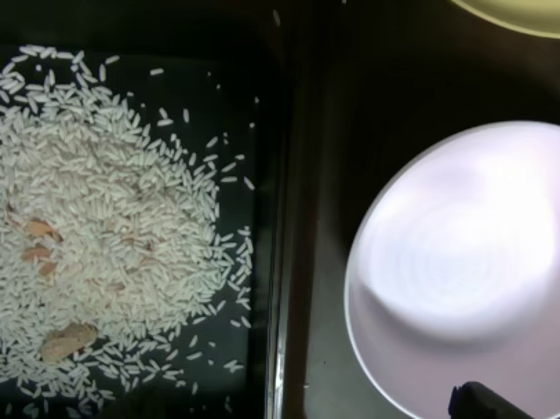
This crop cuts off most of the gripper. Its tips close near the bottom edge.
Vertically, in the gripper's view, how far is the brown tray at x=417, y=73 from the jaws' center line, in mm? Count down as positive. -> -56
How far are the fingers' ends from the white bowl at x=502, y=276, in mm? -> 150
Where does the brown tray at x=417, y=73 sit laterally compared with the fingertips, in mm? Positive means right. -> 48
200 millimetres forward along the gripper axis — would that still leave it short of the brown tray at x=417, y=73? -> no
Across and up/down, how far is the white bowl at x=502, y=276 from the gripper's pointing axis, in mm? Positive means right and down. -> 94, 32
